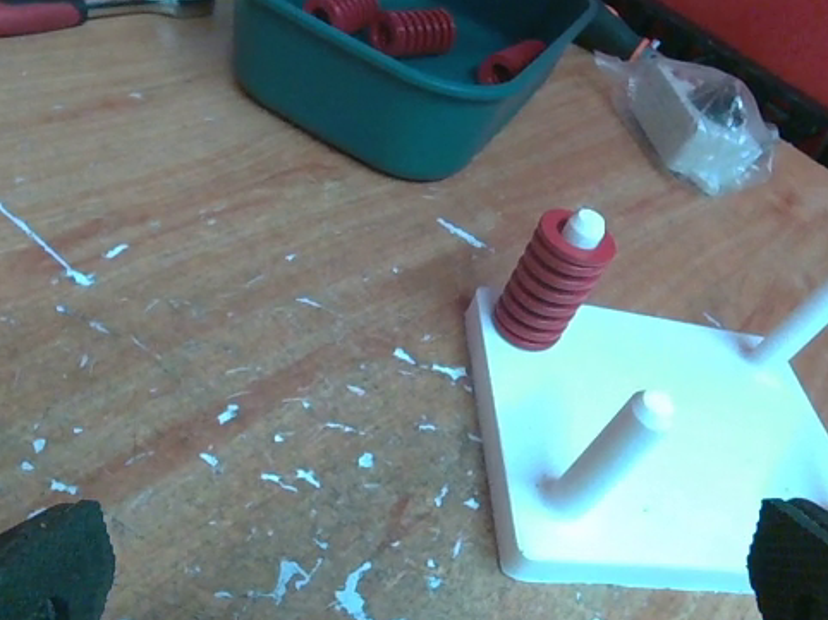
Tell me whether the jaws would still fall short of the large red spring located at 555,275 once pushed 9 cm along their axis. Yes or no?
Yes

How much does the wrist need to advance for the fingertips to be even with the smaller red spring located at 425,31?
38.5 cm

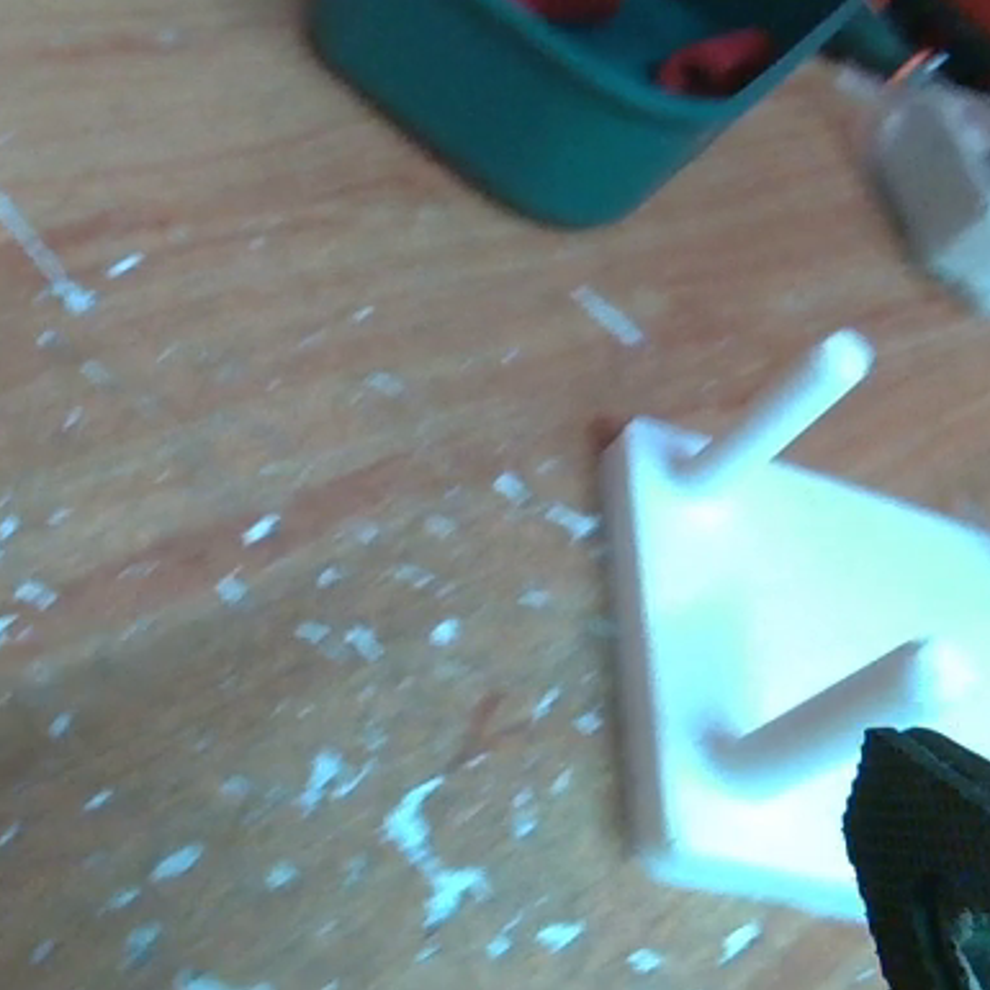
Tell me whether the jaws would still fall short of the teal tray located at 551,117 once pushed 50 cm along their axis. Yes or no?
No

